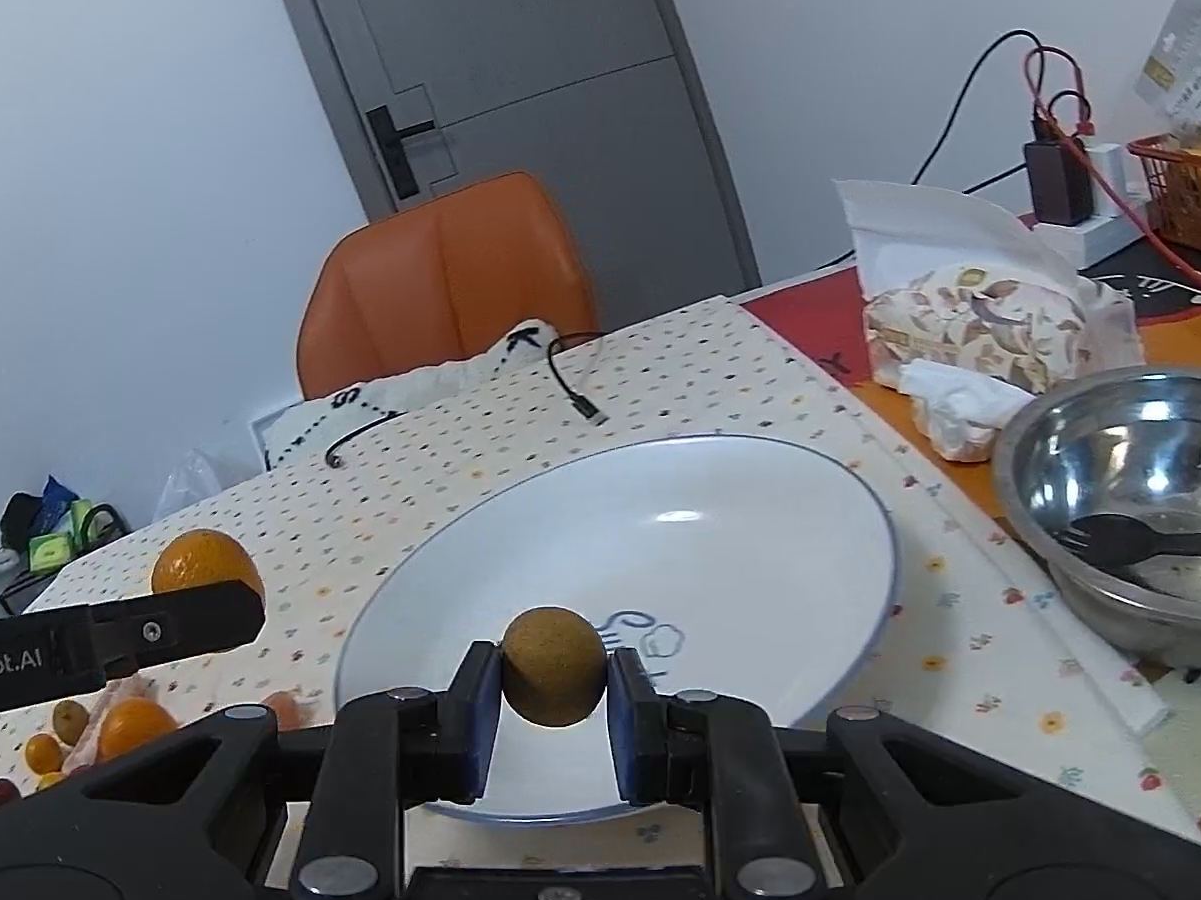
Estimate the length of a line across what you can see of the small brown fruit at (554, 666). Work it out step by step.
Actual size ≈ 2.2 cm
Opposite edges: (550, 607), (559, 727)
Apparent size = √((559 - 550)² + (727 - 607)²) = 120 px
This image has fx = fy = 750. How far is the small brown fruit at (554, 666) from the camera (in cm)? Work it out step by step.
Distance from the camera = focal length · actual size / apparent size = 750 · 2.2 / 120 = 13.8 cm
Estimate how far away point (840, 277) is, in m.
0.60
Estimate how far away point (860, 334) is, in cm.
48.3
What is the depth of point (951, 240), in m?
0.33
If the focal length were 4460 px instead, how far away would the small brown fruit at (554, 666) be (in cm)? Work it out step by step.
Distance from the camera = focal length · actual size / apparent size = 4460 · 2.2 / 120 = 81.8 cm
